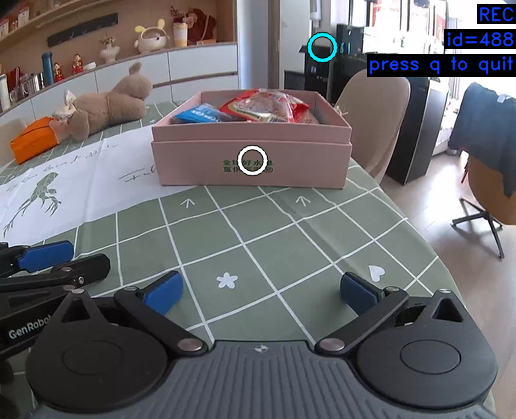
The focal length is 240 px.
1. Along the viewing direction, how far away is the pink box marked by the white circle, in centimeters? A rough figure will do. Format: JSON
{"value_cm": 23}
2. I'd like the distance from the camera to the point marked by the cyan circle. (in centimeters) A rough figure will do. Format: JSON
{"value_cm": 174}
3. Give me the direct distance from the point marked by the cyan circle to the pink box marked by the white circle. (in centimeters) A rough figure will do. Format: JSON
{"value_cm": 220}
